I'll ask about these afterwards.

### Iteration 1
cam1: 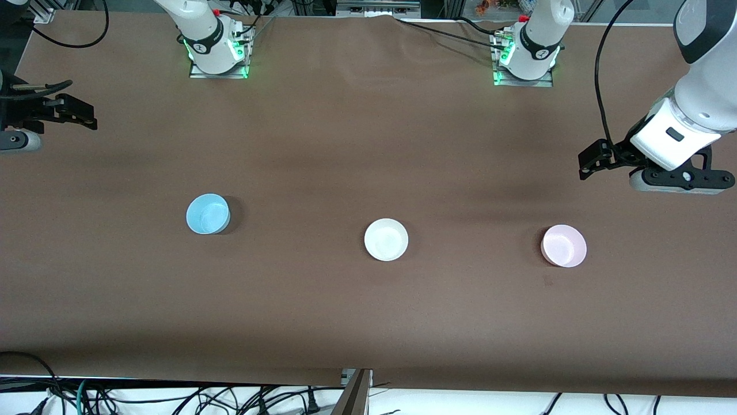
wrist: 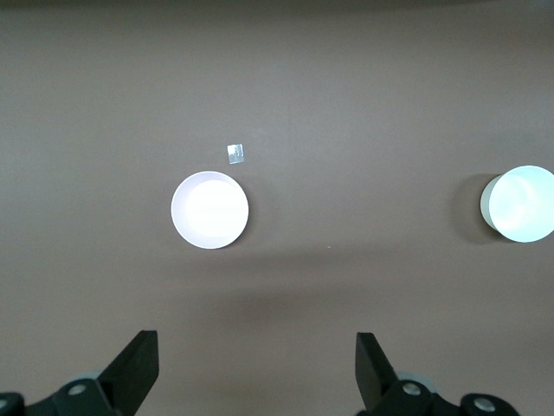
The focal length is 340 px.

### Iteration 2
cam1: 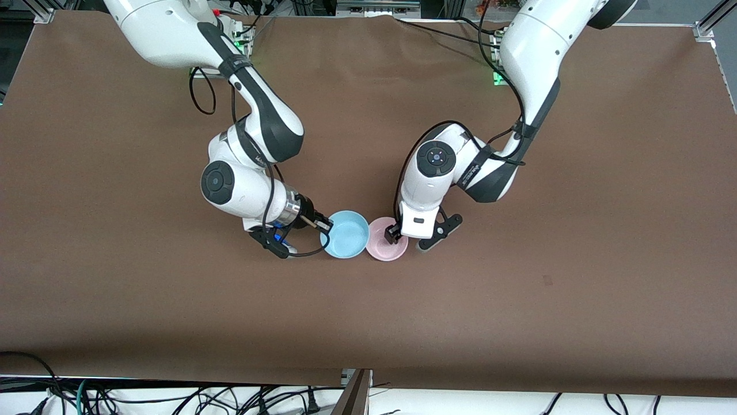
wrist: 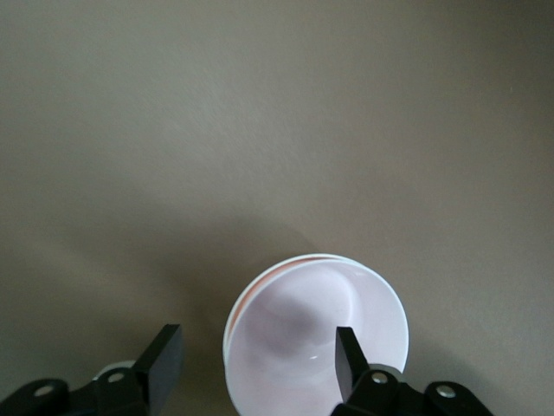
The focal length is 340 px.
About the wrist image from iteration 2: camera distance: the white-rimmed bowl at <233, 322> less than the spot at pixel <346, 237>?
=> yes
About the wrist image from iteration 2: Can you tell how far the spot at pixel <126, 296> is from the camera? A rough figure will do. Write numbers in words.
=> twenty-four centimetres
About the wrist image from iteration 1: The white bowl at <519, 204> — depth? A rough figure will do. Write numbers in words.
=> fifty-five centimetres
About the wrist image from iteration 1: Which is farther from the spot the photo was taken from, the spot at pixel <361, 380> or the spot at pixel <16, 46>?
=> the spot at pixel <16, 46>
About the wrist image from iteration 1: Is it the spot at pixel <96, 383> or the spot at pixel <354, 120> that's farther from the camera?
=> the spot at pixel <354, 120>
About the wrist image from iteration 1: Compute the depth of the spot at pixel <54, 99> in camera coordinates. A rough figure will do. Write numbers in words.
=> fifty-five centimetres
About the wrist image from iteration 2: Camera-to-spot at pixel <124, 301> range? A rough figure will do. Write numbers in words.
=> twenty-four centimetres
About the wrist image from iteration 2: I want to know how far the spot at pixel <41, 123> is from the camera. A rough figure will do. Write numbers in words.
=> twenty-three centimetres
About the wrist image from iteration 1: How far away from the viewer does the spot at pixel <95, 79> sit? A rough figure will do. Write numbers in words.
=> fifty-four centimetres
